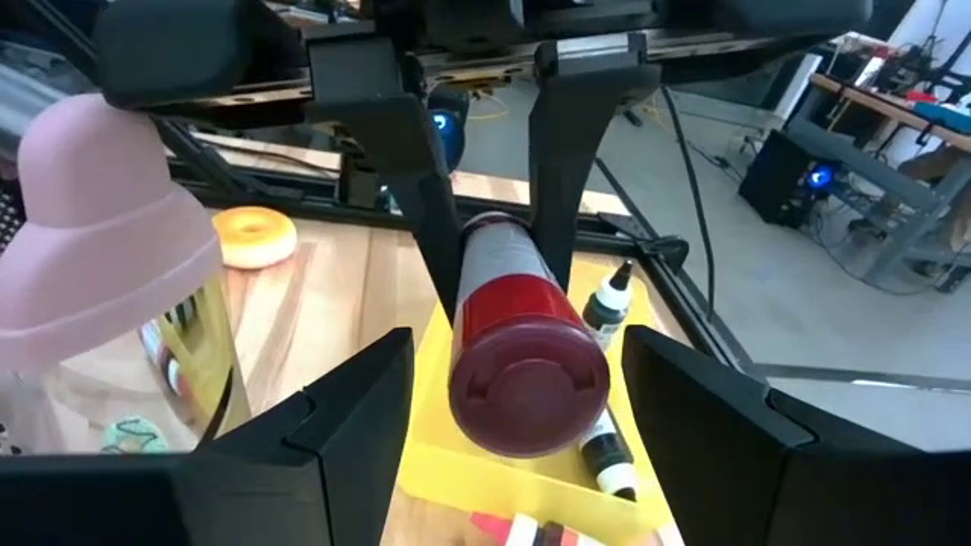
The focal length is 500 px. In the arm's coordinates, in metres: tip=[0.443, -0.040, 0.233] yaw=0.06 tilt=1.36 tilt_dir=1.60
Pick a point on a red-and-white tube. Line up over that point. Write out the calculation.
Red-and-white tube: at (531, 373)
Spot straight below the gripper: (530, 352)
Offset right in the picture ≈ -0.001 m
Offset up in the picture ≈ -0.010 m
Picture right, in the arm's axes = (cos(yaw), sin(yaw)) = (cos(0.06), sin(0.06)) = (0.998, 0.060)
Picture up, in the arm's axes = (-sin(yaw), cos(yaw)) = (-0.060, 0.998)
Move = offset right · picture right + offset up · picture up = -0.001 · (0.998, 0.060) + (-0.010) · (-0.060, 0.998) = (0.000, -0.010) m
New position = tip + move = (0.443, -0.040) + (0.000, -0.010) = (0.443, -0.050) m
Distance to move = √(0.000² + (-0.010)²) = 0.010 m
Lined up to begin with (within 0.02 m)? 0.010 < 0.02, so yes
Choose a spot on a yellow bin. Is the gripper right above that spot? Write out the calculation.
Yellow bin: at (452, 475)
Spot straight below the gripper: (530, 352)
Offset right in the picture ≈ 0.006 m, after correcting for the viewing angle (in raw pixels, the point is left of the landing spot)
Offset up in the picture ≈ 0.106 m, after correcting for the viewing angle (in raw pixels, the point is below the landing spot)
Picture right, in the arm's axes = (cos(yaw), sin(yaw)) = (cos(0.06), sin(0.06)) = (0.998, 0.060)
Picture up, in the arm's axes = (-sin(yaw), cos(yaw)) = (-0.060, 0.998)
Move = offset right · picture right + offset up · picture up = 0.006 · (0.998, 0.060) + 0.106 · (-0.060, 0.998) = (0.000, 0.106) m
New position = tip + move = (0.443, -0.040) + (0.000, 0.106) = (0.443, 0.066) m
Distance to move = √(0.000² + 0.106²) = 0.106 m
Lined up (within 0.02 m)? 0.106 ≥ 0.02, so no
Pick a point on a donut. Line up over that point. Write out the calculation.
Donut: at (254, 229)
Spot straight below the gripper: (530, 352)
Offset right in the picture ≈ -0.207 m
Offset up in the picture ≈ 0.347 m
Picture right, in the arm's axes = (cos(yaw), sin(yaw)) = (cos(0.06), sin(0.06)) = (0.998, 0.060)
Picture up, in the arm's axes = (-sin(yaw), cos(yaw)) = (-0.060, 0.998)
Move = offset right · picture right + offset up · picture up = -0.207 · (0.998, 0.060) + 0.347 · (-0.060, 0.998) = (-0.227, 0.334) m
New position = tip + move = (0.443, -0.040) + (-0.227, 0.334) = (0.216, 0.294) m
Distance to move = √((-0.227)² + 0.334²) = 0.404 m
Lined up to begin with (within 0.02 m)? 0.404 ≥ 0.02, so no
